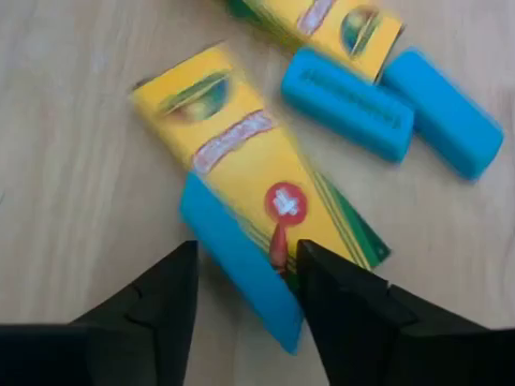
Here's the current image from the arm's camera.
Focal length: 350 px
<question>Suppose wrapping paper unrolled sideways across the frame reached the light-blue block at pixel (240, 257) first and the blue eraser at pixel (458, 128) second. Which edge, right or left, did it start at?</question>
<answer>Left</answer>
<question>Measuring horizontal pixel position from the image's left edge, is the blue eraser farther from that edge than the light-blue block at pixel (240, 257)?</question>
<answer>Yes</answer>
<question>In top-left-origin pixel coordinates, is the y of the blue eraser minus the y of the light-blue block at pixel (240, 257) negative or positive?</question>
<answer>Negative</answer>
